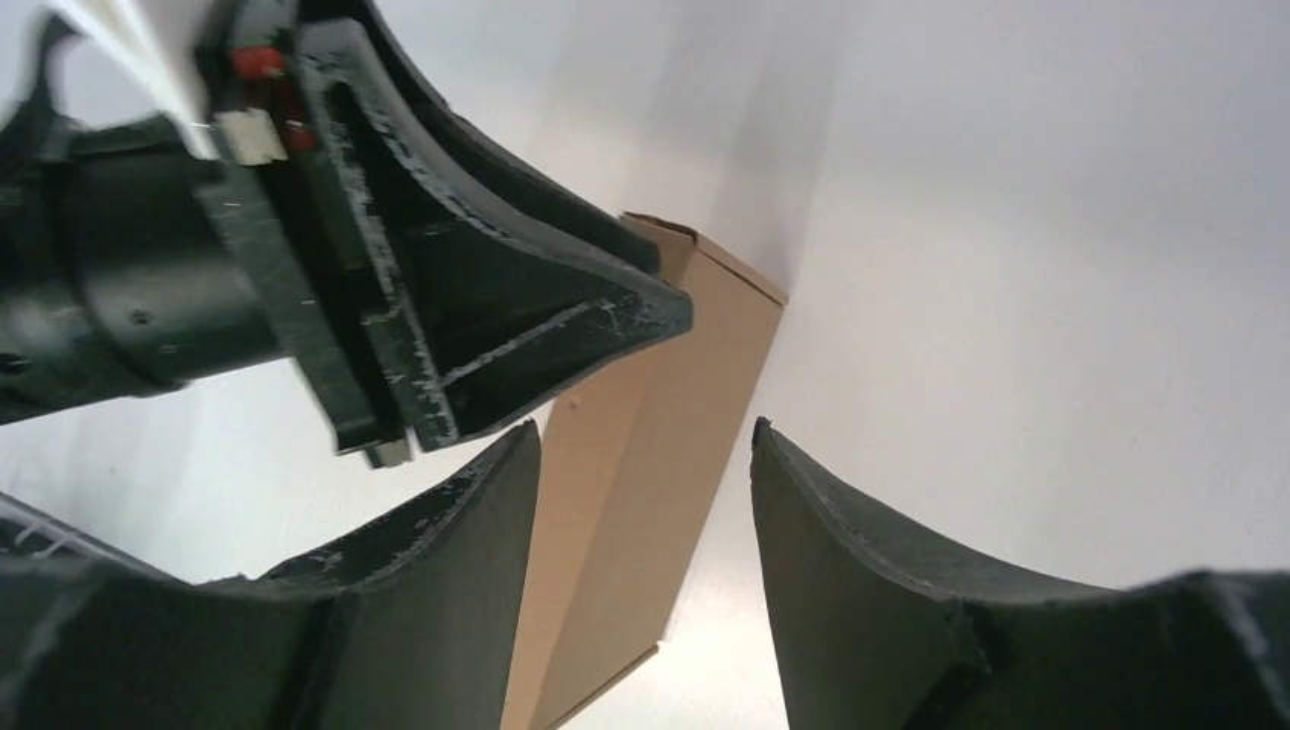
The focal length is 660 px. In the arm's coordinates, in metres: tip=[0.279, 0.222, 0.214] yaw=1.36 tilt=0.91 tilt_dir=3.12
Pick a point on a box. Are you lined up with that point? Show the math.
Box: pixel (677, 358)
Going straight down, the gripper lands at: (731, 400)
Gap right in the image ~ -0.011 m
Gap up in the image ~ 0.019 m
Image right, in the arm's axes = (cos(yaw), sin(yaw)) = (cos(1.36), sin(1.36)) = (0.209, 0.978)
Image up, in the arm's axes = (-sin(yaw), cos(yaw)) = (-0.978, 0.209)
Move = gap right * image right + gap up * image up = -0.011 * (0.209, 0.978) + 0.019 * (-0.978, 0.209) = (-0.021, -0.007) m
Target = tip + move = (0.279, 0.222) + (-0.021, -0.007) = (0.258, 0.215) m
Distance to move = sqrt((-0.021)**2 + (-0.007)**2) = 0.022 m
Lined up (within 0.02 m)? 0.022 >= 0.02, so no
